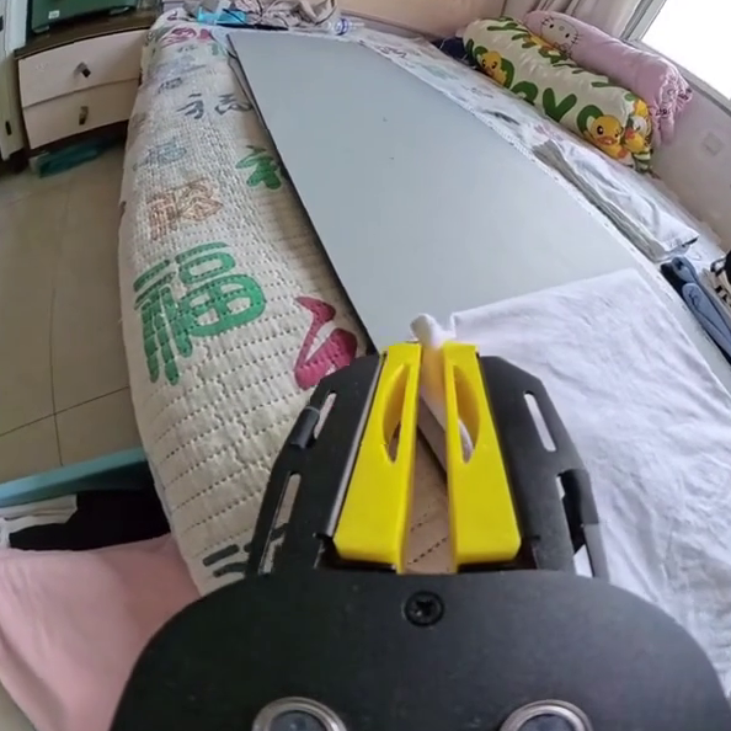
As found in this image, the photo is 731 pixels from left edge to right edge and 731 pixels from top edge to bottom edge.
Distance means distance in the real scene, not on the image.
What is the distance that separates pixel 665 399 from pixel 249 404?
342 millimetres

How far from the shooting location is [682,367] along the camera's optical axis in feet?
0.852

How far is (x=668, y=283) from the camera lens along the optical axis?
48.8 cm

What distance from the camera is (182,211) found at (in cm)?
31.8

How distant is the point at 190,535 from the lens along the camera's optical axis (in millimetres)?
193

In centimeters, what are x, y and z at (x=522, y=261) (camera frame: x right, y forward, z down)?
(17.3, 34.6, -11.6)

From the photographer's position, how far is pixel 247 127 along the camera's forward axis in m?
0.428

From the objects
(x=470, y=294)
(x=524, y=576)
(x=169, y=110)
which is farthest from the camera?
(x=169, y=110)

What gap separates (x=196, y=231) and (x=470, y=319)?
10.51 inches

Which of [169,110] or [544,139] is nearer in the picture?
[169,110]

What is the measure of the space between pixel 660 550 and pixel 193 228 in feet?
1.535

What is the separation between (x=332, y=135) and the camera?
0.421 m

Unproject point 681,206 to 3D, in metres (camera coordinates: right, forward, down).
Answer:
(1.621, 1.170, -0.826)

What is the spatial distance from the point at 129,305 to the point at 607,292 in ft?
1.565

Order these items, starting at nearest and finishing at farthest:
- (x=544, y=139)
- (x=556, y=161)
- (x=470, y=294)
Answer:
(x=470, y=294) < (x=556, y=161) < (x=544, y=139)

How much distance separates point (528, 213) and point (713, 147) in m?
1.936

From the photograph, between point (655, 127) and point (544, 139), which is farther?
point (655, 127)

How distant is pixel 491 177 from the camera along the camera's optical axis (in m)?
0.459

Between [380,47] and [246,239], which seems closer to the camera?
[246,239]

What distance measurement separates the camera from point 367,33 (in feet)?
3.887

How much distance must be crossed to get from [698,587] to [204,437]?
35.9cm

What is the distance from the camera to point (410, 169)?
1.345 ft

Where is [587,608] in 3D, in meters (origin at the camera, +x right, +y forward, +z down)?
(0.034, 0.041, 0.042)
